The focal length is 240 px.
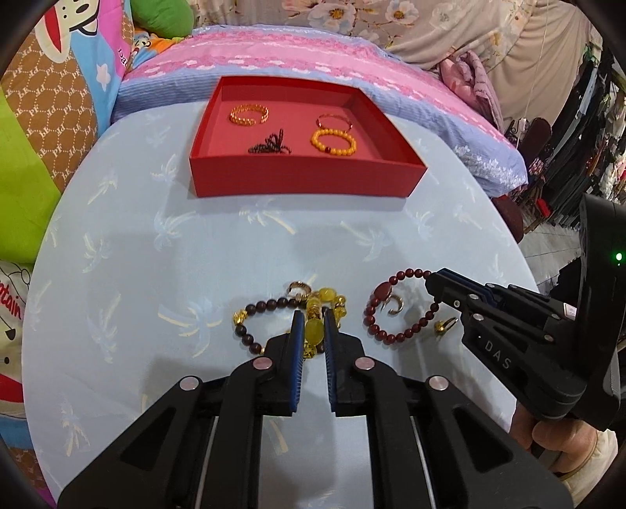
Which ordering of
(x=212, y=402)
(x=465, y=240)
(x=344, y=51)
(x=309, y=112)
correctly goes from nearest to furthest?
(x=212, y=402) → (x=465, y=240) → (x=309, y=112) → (x=344, y=51)

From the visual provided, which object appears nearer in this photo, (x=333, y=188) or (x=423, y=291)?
(x=423, y=291)

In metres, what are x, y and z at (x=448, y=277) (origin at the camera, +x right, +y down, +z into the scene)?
(0.106, 0.018, 0.167)

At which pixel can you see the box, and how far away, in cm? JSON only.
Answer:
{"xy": [305, 180], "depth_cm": 22.2}

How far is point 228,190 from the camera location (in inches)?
8.39

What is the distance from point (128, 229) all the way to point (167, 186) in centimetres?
6.3

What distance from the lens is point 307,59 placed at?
46.4 cm

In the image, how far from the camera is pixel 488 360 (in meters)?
0.092

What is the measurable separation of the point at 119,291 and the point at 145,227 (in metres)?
0.065

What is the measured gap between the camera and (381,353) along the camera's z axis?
0.171 m

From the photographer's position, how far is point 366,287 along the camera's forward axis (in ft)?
0.653

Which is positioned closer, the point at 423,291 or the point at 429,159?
the point at 423,291

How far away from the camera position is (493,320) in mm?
110

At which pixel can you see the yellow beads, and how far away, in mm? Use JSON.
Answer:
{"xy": [315, 331], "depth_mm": 116}

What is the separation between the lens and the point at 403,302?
0.199m

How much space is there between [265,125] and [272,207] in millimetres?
161

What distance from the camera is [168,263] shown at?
6.75 inches

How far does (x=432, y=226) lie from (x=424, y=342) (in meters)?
0.140

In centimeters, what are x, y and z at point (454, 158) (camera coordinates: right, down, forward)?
(28.1, -18.9, 39.1)
